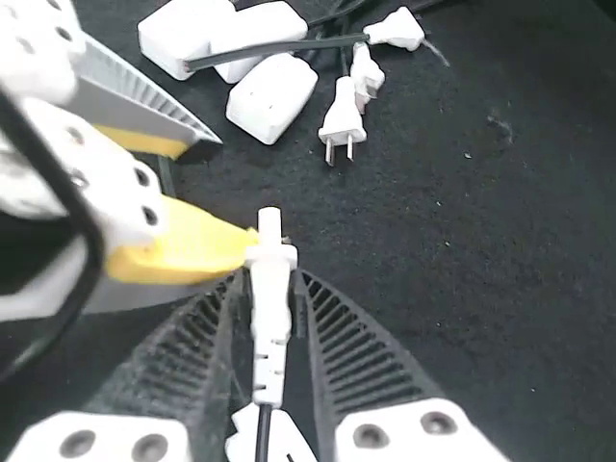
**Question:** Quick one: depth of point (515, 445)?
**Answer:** Point (515, 445) lies at roughly 21.1 centimeters from the camera.

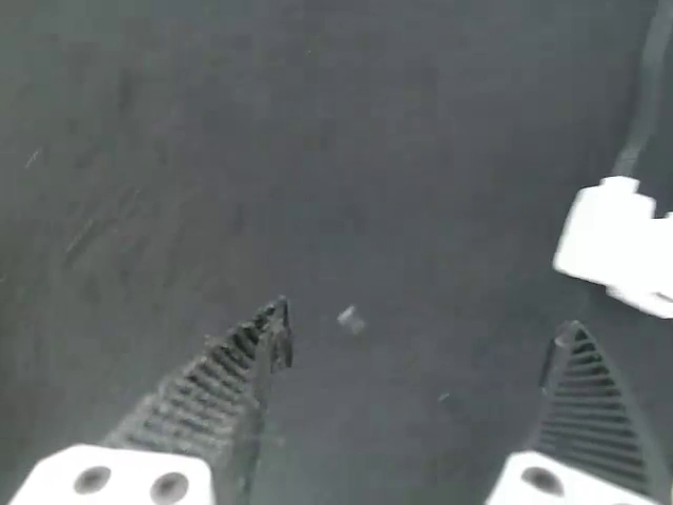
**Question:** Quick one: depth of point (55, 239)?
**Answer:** Point (55, 239) lies at roughly 26.1 centimeters from the camera.

